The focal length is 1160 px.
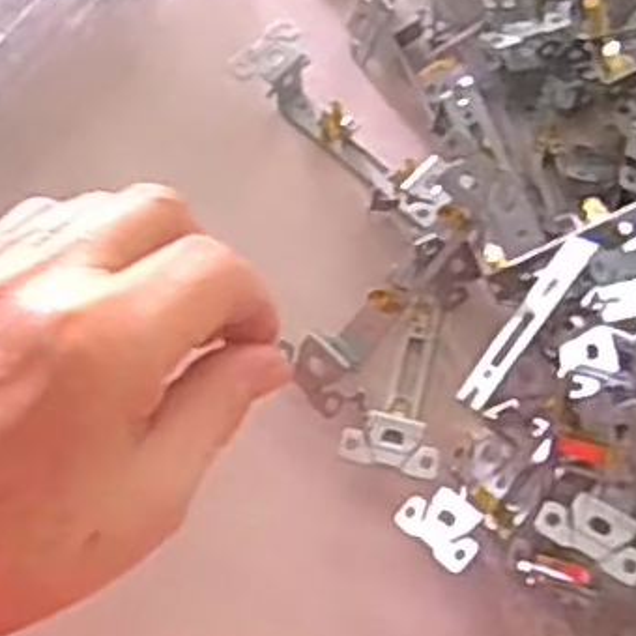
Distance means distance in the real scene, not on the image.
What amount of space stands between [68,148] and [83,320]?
0.707 ft

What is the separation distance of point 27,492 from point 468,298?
0.698 ft

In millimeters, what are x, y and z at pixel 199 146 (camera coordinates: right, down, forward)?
(-49, -70, 469)

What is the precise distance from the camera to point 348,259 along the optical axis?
0.44 metres

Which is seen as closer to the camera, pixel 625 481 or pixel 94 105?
pixel 625 481

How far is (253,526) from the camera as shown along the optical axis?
39.8cm

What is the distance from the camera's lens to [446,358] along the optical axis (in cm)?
42.3

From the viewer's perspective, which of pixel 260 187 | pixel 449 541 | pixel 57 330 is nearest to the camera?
pixel 57 330

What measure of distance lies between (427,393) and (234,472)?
0.07 meters

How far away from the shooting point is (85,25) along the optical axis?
1.571ft

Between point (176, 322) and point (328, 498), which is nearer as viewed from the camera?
point (176, 322)

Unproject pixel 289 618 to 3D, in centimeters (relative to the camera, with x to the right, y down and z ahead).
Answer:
(-1.0, 9.9, 39.0)

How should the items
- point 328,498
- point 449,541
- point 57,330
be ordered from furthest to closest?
point 328,498 → point 449,541 → point 57,330

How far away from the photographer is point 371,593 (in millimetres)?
389

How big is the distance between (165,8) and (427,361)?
0.19 m

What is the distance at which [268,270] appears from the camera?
44.8 centimetres

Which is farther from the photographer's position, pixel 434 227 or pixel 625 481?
pixel 434 227

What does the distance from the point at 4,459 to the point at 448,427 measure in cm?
19.1

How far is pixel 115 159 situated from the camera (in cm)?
46.4

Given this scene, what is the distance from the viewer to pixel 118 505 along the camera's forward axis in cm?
27.9

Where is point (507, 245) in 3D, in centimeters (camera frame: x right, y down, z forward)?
(6.7, -2.6, 41.0)

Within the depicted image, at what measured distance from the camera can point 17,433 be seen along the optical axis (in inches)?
10.28

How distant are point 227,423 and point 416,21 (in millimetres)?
223
